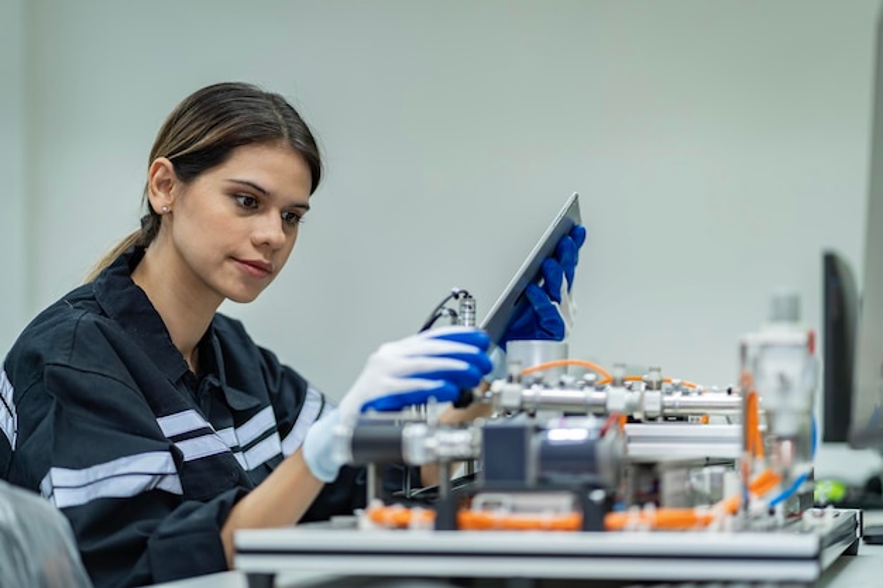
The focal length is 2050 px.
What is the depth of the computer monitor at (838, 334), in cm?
284.4
